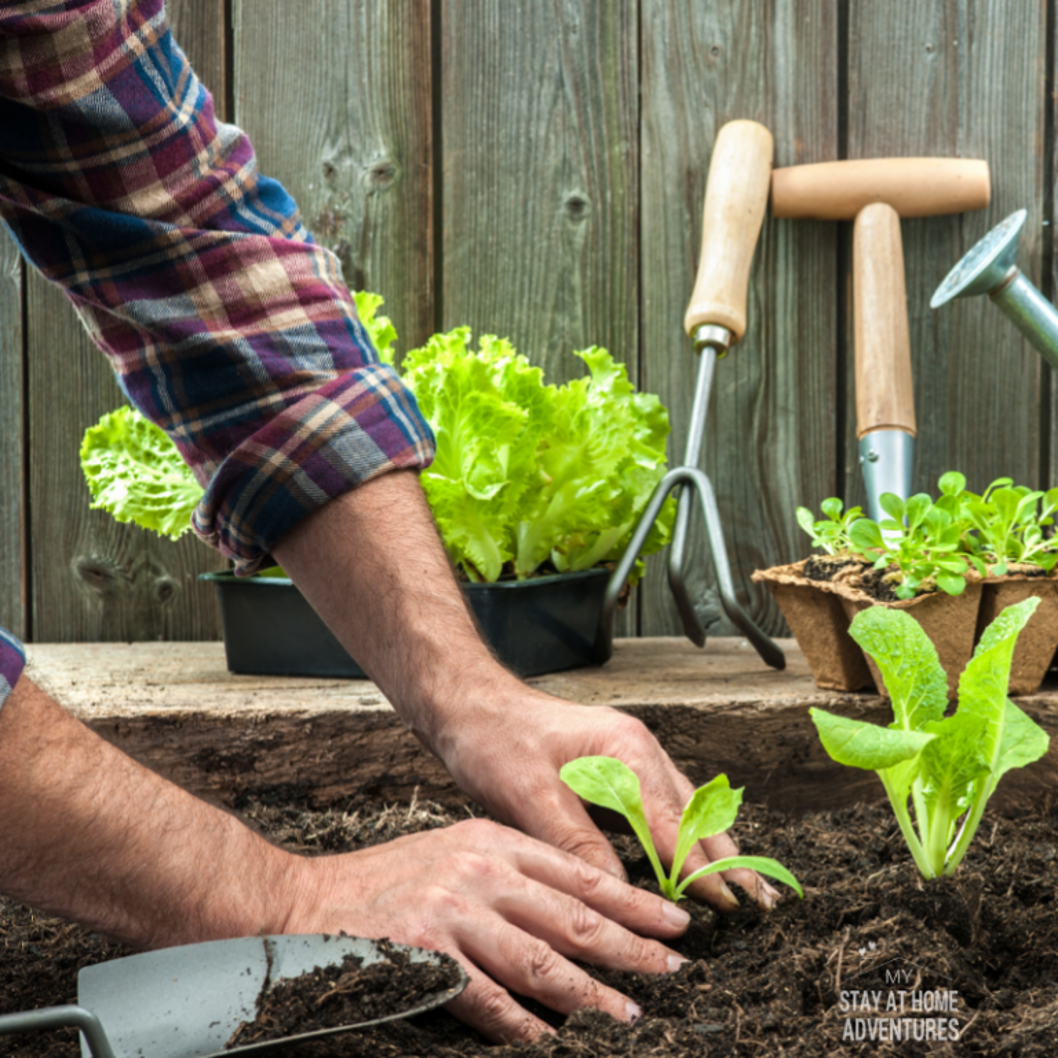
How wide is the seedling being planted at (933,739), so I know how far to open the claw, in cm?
10.9 centimetres
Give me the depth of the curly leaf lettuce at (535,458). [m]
0.915 metres
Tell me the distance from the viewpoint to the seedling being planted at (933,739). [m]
0.638 metres
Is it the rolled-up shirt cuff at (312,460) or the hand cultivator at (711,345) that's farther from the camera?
the hand cultivator
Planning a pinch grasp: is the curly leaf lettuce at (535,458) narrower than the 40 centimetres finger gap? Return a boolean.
true
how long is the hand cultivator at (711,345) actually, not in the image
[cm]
33.8 centimetres
